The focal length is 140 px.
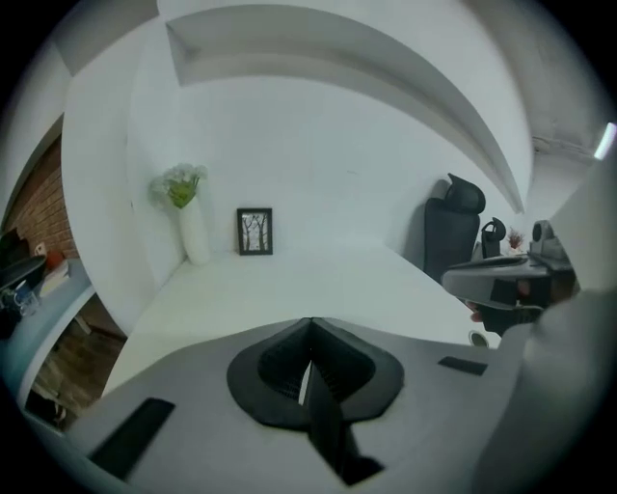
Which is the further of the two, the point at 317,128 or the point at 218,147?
the point at 317,128

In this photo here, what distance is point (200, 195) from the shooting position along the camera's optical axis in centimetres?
37.3

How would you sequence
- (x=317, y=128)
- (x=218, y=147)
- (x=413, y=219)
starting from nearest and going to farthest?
(x=218, y=147) → (x=317, y=128) → (x=413, y=219)

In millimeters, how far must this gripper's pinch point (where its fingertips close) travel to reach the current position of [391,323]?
234

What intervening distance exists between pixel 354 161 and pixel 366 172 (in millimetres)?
63

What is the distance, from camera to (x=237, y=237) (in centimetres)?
45.4

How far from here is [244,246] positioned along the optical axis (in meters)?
0.452

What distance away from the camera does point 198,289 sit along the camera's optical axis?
0.290 m

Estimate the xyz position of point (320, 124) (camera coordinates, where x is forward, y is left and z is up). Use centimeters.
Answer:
(37.1, -3.4, 37.1)

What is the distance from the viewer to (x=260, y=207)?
43.6 centimetres

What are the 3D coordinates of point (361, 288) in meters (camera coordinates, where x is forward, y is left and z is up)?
(0.346, -0.129, -0.109)

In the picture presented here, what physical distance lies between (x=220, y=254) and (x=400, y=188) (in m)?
0.735

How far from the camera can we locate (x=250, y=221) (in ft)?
1.438

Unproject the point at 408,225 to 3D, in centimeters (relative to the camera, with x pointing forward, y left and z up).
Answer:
(60.8, -46.7, 9.6)

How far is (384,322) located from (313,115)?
57.5cm

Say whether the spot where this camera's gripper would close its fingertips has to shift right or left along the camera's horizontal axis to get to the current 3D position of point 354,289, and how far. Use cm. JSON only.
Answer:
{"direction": "right", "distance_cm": 10.3}

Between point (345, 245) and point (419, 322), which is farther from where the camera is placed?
point (345, 245)

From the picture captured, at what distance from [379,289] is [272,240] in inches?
13.90

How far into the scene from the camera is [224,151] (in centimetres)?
34.3

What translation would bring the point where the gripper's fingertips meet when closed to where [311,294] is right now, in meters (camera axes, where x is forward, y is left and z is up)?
(0.211, 0.003, -0.059)

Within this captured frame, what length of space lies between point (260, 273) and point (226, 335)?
0.189m

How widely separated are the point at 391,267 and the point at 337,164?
386 mm

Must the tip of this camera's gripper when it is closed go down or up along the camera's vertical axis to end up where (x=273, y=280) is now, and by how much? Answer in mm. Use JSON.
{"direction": "down", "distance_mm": 35}

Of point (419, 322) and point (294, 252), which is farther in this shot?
point (294, 252)

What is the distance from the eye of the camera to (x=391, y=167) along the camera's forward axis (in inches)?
18.81

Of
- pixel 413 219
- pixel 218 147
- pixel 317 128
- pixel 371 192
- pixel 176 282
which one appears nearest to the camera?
pixel 176 282

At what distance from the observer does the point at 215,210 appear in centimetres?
40.5
